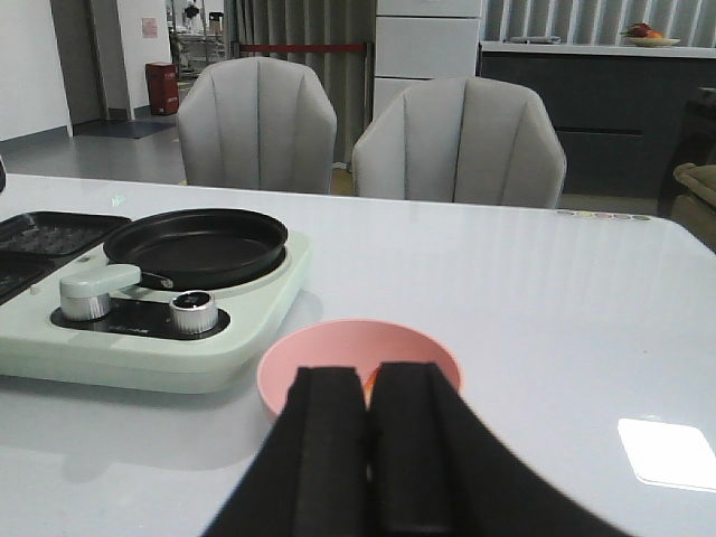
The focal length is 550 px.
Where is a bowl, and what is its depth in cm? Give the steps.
Pixel: (361, 344)
Endpoints: (257, 374), (446, 348)
Span in the image = √((446 − 257)² + (374 − 348)²) = 191 px
Actual span ≈ 13.5 cm
Distance = focal length × actual span / span in the image = 550 × 13.5 / 191 = 38.9 cm
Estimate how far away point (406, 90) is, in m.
1.339
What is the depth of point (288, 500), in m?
0.073
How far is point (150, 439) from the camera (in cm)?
38.0
